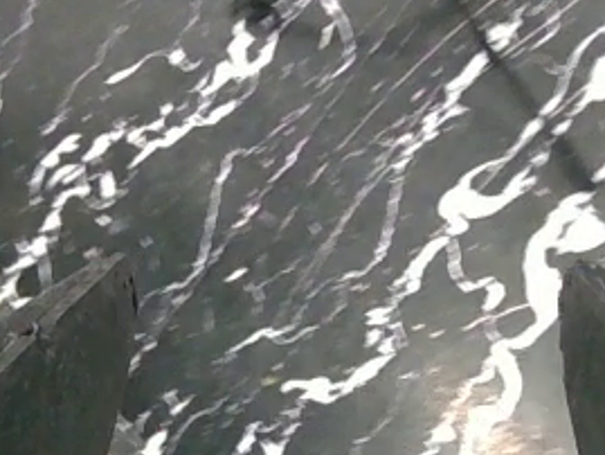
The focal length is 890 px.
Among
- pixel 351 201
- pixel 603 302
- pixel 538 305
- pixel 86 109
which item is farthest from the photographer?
pixel 86 109

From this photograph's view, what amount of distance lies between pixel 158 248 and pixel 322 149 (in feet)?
0.306

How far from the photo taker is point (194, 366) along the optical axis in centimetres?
40.8

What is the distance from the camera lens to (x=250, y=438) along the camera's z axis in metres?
0.394

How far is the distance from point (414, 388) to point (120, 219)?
16.4 centimetres

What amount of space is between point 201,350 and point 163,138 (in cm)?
10.1

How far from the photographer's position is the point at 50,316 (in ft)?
0.381

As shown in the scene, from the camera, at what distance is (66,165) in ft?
1.463

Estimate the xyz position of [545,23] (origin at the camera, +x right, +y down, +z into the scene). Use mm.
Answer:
(100, -83, 352)

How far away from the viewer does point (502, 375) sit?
35.0 centimetres

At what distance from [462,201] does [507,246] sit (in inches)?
1.03

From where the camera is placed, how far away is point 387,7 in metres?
0.381

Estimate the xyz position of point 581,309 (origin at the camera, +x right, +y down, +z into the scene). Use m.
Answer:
(0.042, 0.012, 0.132)

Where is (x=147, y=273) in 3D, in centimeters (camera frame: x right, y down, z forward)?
(-7.2, 2.1, 42.2)

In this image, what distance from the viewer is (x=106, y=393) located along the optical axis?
0.138 metres

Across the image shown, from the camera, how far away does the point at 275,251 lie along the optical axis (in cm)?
39.5

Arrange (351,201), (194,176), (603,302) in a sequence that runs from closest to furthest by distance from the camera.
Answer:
(603,302) → (351,201) → (194,176)

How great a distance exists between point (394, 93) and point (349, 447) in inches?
5.91

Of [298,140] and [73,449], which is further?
[298,140]

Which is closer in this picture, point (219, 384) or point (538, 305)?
point (538, 305)

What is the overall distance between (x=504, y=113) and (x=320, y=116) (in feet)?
0.271

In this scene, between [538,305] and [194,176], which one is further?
[194,176]

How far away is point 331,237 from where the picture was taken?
384mm
